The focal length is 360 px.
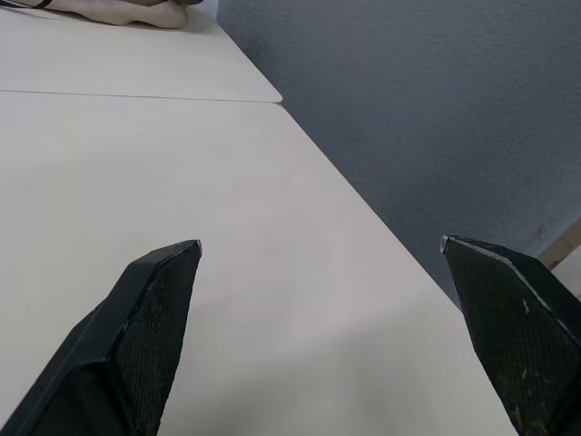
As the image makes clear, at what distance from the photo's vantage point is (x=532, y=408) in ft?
0.213

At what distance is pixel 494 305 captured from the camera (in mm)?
77

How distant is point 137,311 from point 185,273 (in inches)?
1.05

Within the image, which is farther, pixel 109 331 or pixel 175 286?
pixel 175 286

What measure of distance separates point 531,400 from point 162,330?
0.072 metres

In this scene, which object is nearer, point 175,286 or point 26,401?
point 26,401

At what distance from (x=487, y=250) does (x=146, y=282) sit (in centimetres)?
7.4

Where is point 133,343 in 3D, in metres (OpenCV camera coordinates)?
(-0.027, 0.022, 0.063)

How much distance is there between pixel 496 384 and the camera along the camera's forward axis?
3.02 inches

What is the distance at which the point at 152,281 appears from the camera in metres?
0.071

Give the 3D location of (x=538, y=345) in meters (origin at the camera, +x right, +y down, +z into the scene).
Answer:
(0.045, 0.023, 0.063)

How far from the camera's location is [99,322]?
0.062m

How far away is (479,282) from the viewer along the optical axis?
0.083 meters

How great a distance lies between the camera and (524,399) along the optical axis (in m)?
0.067

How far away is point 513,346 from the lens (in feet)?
0.230

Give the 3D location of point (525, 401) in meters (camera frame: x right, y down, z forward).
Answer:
(0.045, 0.035, 0.067)

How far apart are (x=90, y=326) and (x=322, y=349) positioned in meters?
0.111

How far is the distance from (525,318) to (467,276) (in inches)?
0.86

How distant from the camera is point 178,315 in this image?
3.32 inches

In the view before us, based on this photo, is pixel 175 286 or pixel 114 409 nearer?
pixel 114 409

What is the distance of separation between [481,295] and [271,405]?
0.083 metres
